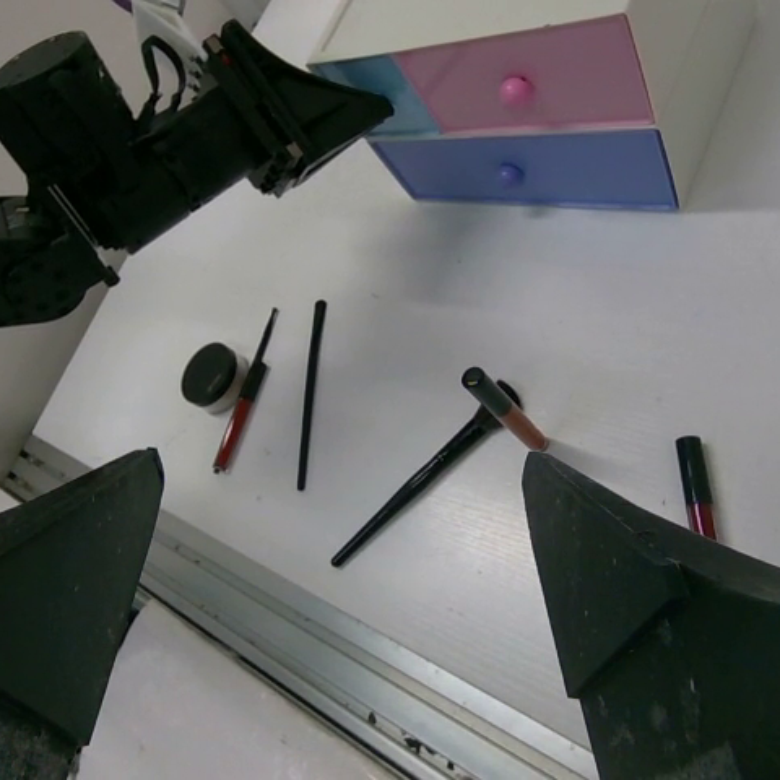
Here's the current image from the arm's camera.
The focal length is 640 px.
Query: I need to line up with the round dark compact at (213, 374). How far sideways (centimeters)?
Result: Best guess: 13.2cm left.
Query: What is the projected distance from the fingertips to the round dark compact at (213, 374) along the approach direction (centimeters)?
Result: Estimated 29.7cm.
